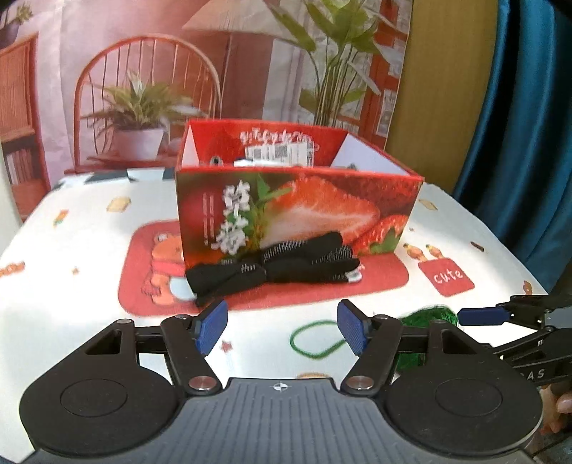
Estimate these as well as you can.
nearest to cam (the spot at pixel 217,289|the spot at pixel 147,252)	spot at pixel 217,289
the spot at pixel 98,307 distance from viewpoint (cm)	23
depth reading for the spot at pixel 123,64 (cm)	44
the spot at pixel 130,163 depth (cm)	59
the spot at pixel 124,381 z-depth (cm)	5
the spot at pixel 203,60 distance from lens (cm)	50
